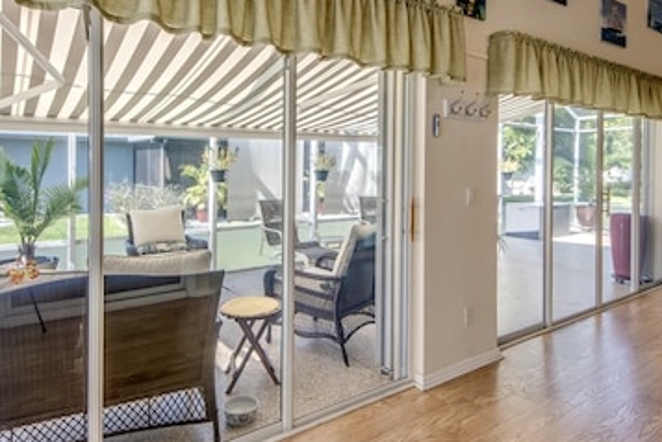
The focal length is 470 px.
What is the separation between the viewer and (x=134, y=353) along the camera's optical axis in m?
2.27

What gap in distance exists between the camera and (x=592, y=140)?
15.7 ft

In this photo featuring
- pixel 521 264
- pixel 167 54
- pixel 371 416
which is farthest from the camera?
pixel 521 264

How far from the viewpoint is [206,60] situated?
2318 millimetres

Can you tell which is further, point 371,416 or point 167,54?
point 371,416

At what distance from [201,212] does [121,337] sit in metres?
0.68

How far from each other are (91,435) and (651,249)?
20.1 feet

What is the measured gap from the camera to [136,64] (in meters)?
2.11

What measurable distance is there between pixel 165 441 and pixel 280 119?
5.78 feet

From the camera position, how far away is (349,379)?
10.5 feet

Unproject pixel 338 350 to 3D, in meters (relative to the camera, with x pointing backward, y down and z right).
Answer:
(-3.55, 0.92, 0.05)

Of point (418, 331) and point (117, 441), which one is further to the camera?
point (418, 331)

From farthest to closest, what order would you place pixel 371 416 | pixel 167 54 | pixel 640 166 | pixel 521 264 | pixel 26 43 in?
pixel 640 166
pixel 521 264
pixel 371 416
pixel 167 54
pixel 26 43

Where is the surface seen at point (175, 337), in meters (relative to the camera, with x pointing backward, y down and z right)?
(-2.39, 0.56, -0.78)

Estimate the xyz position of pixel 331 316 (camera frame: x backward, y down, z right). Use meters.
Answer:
(-3.31, 0.64, 0.00)

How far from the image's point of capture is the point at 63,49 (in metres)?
1.94

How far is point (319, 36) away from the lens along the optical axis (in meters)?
2.27

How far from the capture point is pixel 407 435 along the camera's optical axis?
8.86 ft

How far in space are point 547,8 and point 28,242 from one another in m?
3.93

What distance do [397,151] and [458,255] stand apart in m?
0.87

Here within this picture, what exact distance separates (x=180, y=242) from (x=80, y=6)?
45.2 inches

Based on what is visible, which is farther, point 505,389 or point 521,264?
point 521,264

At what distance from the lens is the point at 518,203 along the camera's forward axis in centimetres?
424
